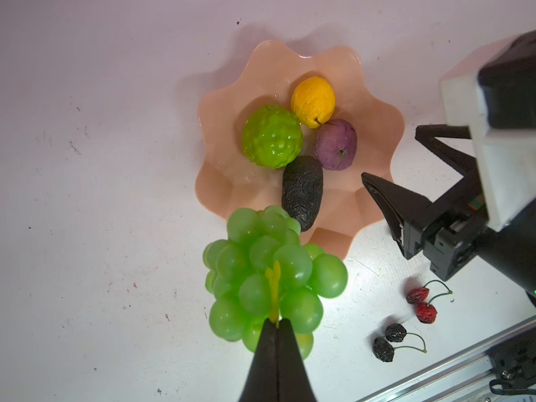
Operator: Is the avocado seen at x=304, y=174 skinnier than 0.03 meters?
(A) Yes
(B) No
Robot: (B) No
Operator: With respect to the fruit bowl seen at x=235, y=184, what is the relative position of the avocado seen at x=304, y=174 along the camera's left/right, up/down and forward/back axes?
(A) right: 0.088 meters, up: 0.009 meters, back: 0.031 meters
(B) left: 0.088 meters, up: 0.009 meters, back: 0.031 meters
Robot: (A) right: 0.088 meters, up: 0.009 meters, back: 0.031 meters
